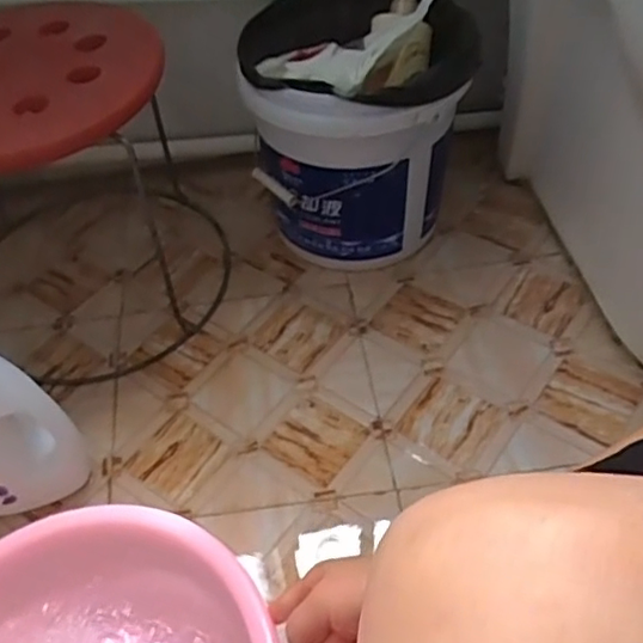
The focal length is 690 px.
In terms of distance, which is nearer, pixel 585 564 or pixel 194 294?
pixel 585 564

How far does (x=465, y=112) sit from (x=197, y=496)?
2.317 feet

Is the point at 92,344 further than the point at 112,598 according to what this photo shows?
Yes

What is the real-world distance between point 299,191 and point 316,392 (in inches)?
9.35

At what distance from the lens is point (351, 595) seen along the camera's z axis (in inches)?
15.49

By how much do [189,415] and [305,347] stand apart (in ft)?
0.526

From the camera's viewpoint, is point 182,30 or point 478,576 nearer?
point 478,576

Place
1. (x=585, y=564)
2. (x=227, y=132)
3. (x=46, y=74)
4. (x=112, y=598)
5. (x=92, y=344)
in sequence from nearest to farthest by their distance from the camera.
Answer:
(x=585, y=564) → (x=112, y=598) → (x=46, y=74) → (x=92, y=344) → (x=227, y=132)

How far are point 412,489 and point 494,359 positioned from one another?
19.3 cm

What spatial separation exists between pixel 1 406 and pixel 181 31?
549 mm

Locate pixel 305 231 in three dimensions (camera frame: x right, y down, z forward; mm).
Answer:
(-21, -113, 873)

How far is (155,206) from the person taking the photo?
1.003 meters

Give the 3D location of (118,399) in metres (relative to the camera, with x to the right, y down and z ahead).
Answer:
(-0.236, 0.091, 0.791)

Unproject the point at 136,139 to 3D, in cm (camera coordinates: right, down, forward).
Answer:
(-26.6, -26.2, 99.1)

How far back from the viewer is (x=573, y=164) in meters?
0.832

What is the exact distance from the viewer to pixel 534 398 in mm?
775

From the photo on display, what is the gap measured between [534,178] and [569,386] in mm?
305

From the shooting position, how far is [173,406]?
78.3cm

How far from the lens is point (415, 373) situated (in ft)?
2.636

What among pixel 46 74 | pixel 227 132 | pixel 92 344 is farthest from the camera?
pixel 227 132

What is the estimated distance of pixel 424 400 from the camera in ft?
2.556

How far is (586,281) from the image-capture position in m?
0.863

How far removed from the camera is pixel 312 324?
33.70 inches
